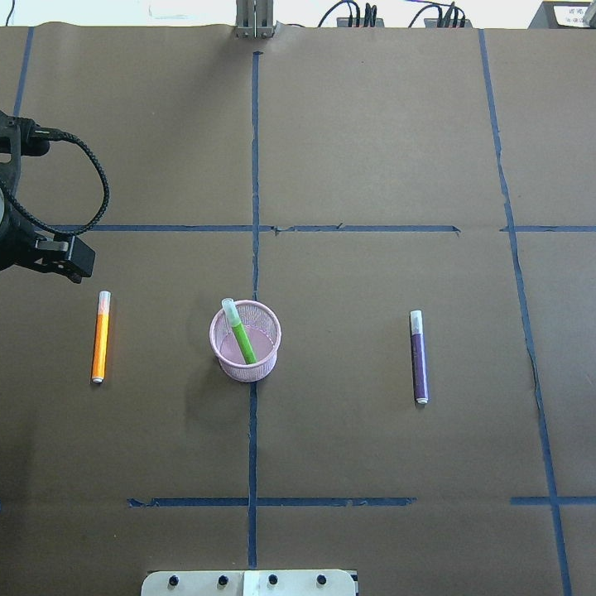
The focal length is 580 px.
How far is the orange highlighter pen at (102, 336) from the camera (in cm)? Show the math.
Edge pixels: (97, 383), (106, 290)
Physical span ≈ 13.7 cm
Span in pixels = √((106 − 97)² + (383 − 290)²) = 93 px
Depth = focal length × physical span ÷ span in pixels = 580 × 13.7 ÷ 93 = 85.4 cm
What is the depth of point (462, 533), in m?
0.744
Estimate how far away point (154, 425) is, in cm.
79.0
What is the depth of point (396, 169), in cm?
93.9
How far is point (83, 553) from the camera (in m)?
0.732
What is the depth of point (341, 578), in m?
0.710
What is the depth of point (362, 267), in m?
0.880
